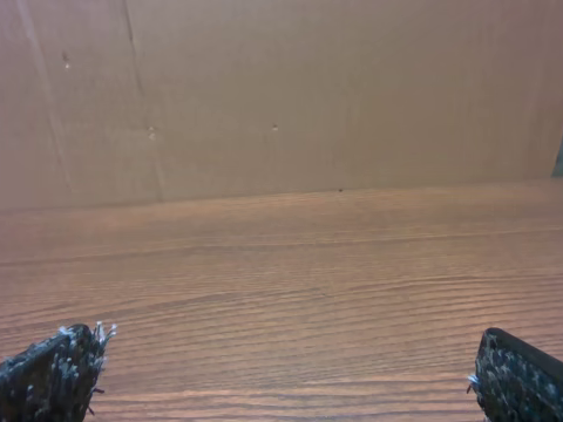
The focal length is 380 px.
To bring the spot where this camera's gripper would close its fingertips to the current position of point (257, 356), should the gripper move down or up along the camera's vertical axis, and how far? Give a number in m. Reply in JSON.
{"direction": "down", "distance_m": 0.091}

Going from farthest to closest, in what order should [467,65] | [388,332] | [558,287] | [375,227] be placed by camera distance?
[467,65], [375,227], [558,287], [388,332]

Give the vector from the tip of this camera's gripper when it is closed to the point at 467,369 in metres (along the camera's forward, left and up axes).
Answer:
(0.204, -0.146, -0.093)

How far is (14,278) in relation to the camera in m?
0.462

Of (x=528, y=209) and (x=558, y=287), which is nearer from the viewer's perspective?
(x=558, y=287)

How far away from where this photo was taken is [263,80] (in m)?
0.558

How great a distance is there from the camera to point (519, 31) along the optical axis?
524mm

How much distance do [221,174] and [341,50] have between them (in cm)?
26.3

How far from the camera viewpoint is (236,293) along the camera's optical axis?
16.06 inches

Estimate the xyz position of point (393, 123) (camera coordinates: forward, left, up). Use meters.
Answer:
(0.585, -0.175, 0.136)

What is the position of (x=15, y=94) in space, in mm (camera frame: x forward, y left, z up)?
(564, 388, 171)

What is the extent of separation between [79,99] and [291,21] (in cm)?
33.0

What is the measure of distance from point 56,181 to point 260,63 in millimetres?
378

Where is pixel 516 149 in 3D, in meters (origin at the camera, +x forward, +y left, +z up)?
(0.599, -0.381, 0.100)

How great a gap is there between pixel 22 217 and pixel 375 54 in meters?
0.603

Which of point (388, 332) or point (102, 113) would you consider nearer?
point (388, 332)

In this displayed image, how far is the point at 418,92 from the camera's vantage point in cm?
56.3

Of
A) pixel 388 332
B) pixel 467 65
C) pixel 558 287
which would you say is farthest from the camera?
pixel 467 65

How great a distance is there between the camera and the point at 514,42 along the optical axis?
0.531 m

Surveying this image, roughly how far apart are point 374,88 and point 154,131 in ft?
1.120

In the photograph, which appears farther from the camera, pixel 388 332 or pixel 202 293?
pixel 202 293

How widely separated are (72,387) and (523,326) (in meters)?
0.370

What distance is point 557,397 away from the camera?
67 mm

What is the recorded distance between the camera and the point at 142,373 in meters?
0.321

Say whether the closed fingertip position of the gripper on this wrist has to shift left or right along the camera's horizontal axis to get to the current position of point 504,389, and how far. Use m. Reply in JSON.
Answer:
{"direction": "right", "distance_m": 0.047}

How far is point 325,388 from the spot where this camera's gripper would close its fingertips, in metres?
0.226

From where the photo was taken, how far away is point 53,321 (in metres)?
0.387
